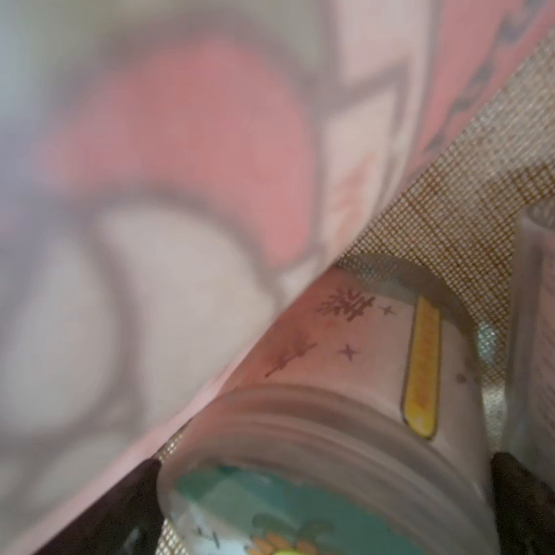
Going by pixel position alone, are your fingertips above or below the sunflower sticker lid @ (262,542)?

Above.

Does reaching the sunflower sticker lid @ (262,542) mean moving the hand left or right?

Left.

